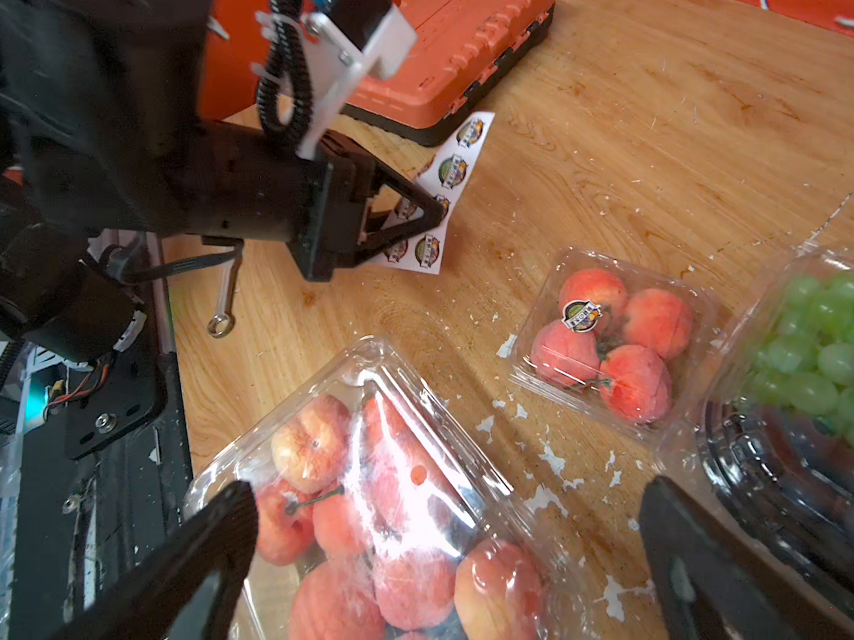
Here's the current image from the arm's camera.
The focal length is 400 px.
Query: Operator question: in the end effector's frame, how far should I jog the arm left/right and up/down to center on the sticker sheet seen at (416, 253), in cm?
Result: Go 3.2 centimeters to the left and 5.4 centimeters down.
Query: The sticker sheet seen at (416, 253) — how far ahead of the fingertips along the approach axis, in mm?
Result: Something like 254 millimeters.
